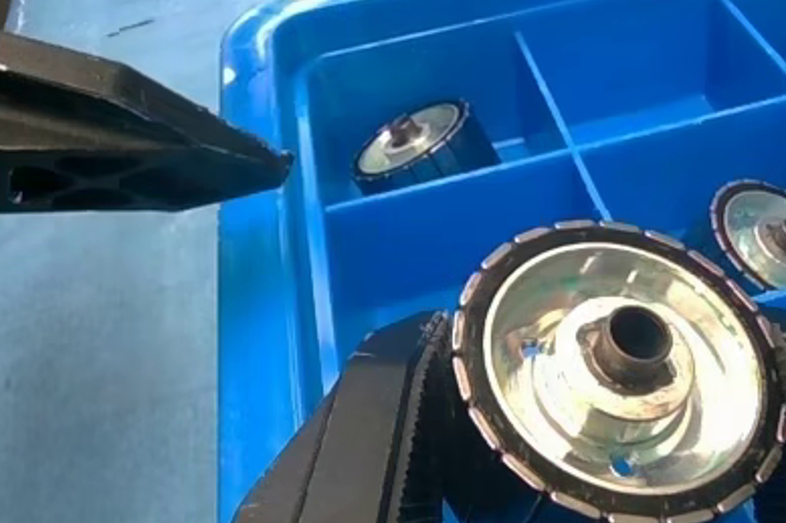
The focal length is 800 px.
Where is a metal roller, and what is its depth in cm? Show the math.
Location: (617, 408)
Edge pixels: (454, 400), (783, 414)
Size in the image = √((783 − 454)² + (414 − 400)²) = 329 px
Physical size ≈ 3.4 cm
Distance from the camera = focal length × physical size ÷ size in the image = 800 × 3.4 ÷ 329 = 8.3 cm
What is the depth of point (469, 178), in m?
0.178
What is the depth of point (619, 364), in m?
0.080
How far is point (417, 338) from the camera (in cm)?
8.8
